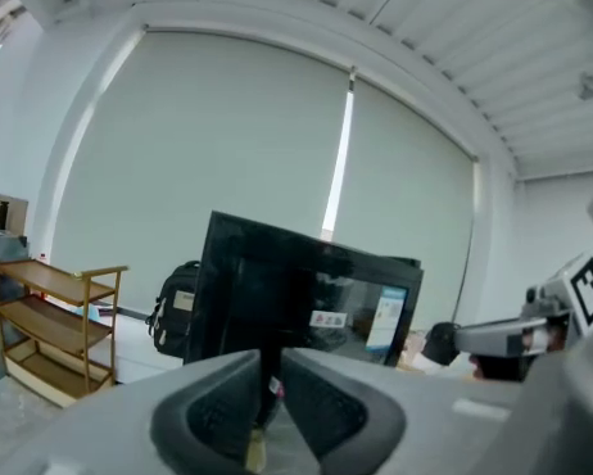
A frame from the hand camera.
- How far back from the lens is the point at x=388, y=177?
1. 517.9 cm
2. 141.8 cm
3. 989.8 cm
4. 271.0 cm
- 2. 141.8 cm
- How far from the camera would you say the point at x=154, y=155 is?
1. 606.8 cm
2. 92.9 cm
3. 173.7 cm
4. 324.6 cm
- 2. 92.9 cm
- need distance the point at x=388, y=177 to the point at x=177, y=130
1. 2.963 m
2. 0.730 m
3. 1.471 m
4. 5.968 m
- 3. 1.471 m
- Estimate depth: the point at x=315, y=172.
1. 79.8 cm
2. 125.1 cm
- 2. 125.1 cm
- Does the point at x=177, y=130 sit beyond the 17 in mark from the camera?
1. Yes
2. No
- 1. Yes
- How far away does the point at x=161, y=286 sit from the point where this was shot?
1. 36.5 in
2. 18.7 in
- 1. 36.5 in
